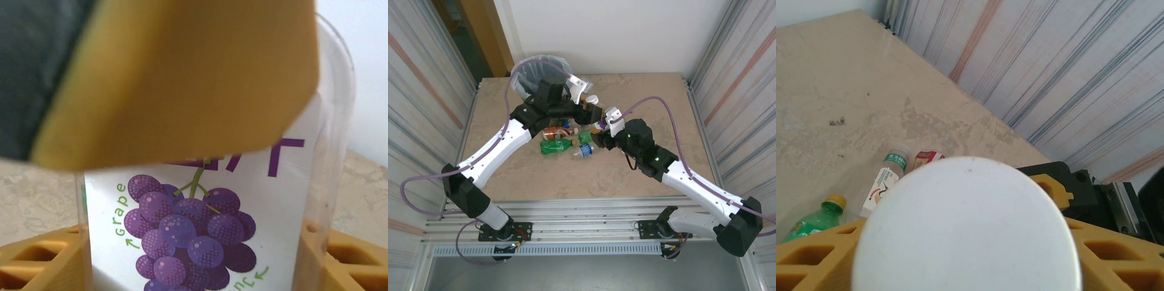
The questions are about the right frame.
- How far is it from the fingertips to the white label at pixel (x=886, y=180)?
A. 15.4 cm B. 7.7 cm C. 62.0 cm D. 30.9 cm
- D
